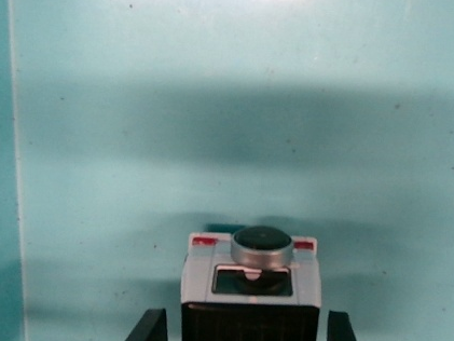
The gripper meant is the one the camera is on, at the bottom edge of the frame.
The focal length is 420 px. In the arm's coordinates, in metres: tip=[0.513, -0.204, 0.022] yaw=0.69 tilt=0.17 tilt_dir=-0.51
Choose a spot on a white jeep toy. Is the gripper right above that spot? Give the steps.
White jeep toy: pixel (250, 319)
Going straight down, the gripper lands at: (248, 332)
Offset right in the image ≈ 0.001 m
Offset up in the image ≈ 0.025 m
Image right, in the arm's axes = (cos(yaw), sin(yaw)) = (cos(0.69), sin(0.69)) = (0.771, 0.637)
Image up, in the arm's axes = (-sin(yaw), cos(yaw)) = (-0.637, 0.771)
Move = offset right × image right + offset up × image up = 0.001 × (0.771, 0.637) + 0.025 × (-0.637, 0.771) = (-0.015, 0.020) m
Goal = tip + move = (0.513, -0.204) + (-0.015, 0.020) = (0.498, -0.184) m
Length of the move = √((-0.015)² + 0.020²) = 0.025 m
Lined up (within 0.02 m)? 0.025 ≥ 0.02, so no
